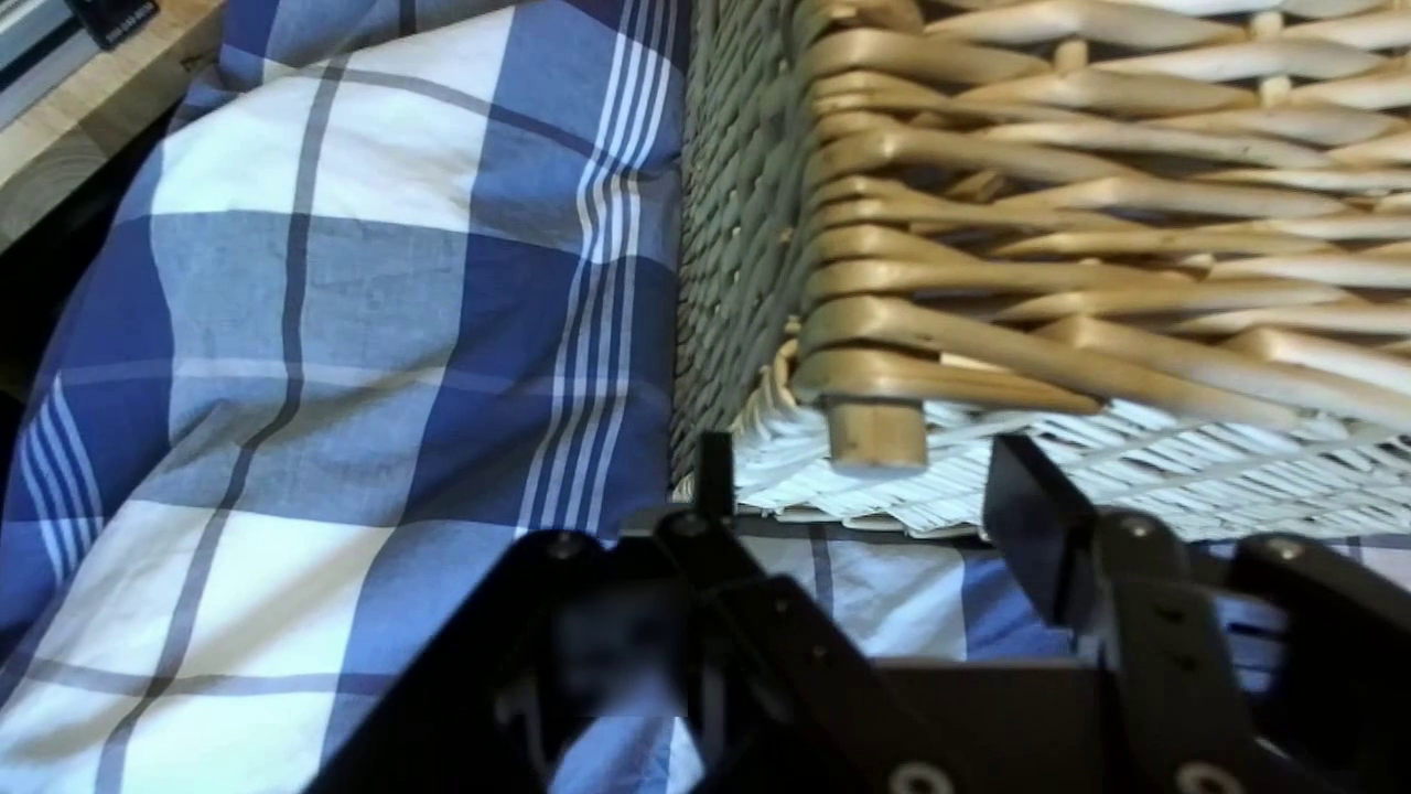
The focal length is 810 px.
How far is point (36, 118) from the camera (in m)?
0.393
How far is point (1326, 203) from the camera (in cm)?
16.0
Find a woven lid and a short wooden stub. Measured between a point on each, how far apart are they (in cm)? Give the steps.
Woven lid: pixel (1103, 211), depth ≈ 15.8 cm
Short wooden stub: pixel (878, 436), depth ≈ 14.7 cm
Offset in the image plane ≈ 6.4 cm
Depth offset = 15.8 - 14.7 = 1.1 cm
Straight-line distance = sqrt(offset in the image plane^2 + depth offset^2) = sqrt(6.4^2 + 1.1^2) = 6.5 cm
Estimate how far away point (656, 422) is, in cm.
41.8
